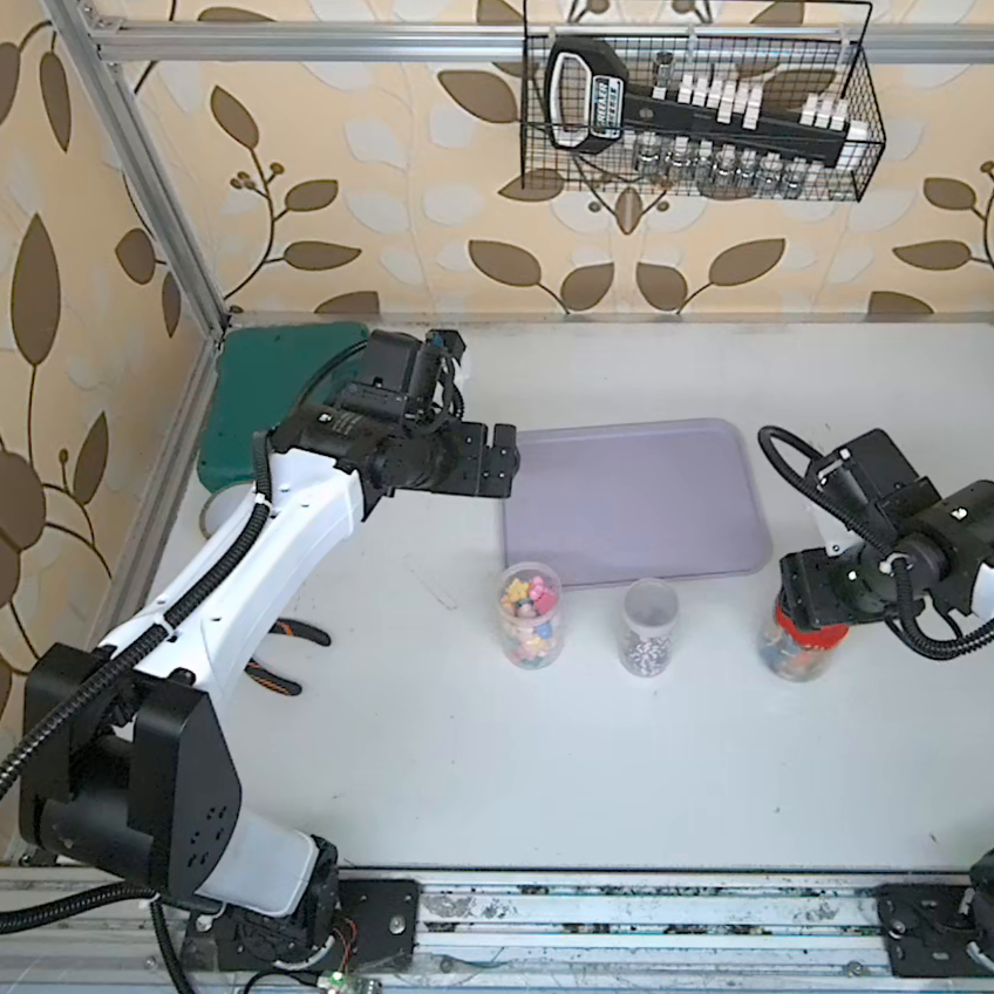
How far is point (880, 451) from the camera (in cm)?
65.1
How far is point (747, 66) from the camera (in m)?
0.940
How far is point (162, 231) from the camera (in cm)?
111.8
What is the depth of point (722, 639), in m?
0.919
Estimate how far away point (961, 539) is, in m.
0.561
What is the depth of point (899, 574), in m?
0.570
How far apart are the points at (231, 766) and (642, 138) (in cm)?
68.8
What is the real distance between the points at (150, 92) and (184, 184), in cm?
12.9
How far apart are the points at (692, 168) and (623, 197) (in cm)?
20.9
